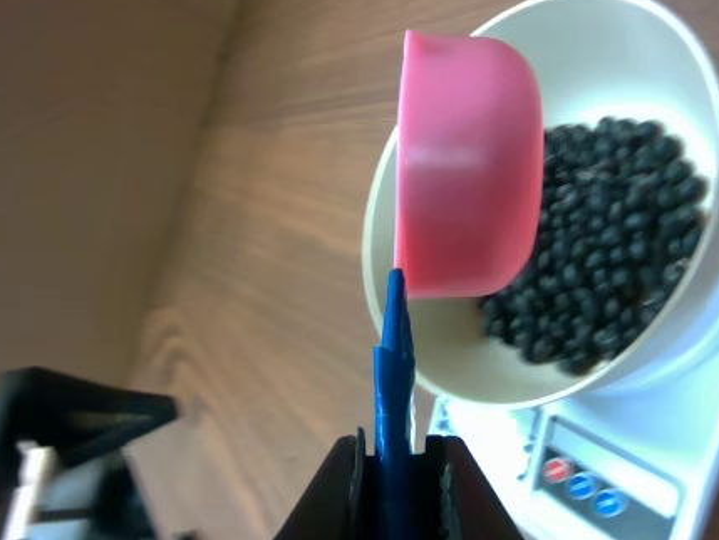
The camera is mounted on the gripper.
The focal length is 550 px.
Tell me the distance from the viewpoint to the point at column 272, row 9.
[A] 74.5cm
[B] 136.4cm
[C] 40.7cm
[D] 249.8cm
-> [A]
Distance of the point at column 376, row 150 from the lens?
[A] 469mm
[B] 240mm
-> [A]
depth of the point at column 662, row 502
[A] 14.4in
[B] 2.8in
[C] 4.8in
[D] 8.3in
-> [D]
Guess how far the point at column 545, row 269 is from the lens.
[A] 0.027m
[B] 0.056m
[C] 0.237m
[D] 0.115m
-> [C]
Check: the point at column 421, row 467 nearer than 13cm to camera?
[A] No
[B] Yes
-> [B]
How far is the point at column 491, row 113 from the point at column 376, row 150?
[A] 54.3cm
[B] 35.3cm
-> [B]
